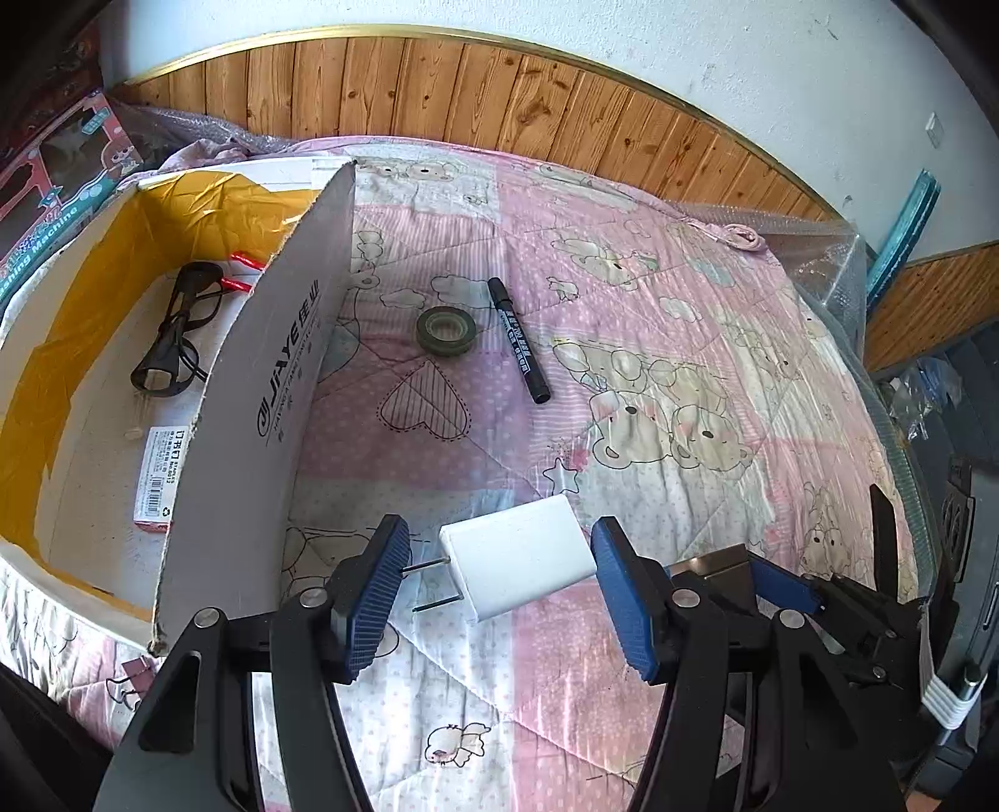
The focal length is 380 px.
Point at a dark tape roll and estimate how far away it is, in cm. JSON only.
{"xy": [447, 330], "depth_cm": 30.3}
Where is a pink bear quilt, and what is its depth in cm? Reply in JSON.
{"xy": [625, 282], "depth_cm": 41.5}
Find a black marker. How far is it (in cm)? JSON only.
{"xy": [519, 341], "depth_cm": 30.1}
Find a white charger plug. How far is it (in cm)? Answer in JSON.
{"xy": [519, 563], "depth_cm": 10.6}
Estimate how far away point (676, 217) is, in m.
0.61
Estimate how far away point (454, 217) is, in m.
0.40
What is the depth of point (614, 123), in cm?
48.2
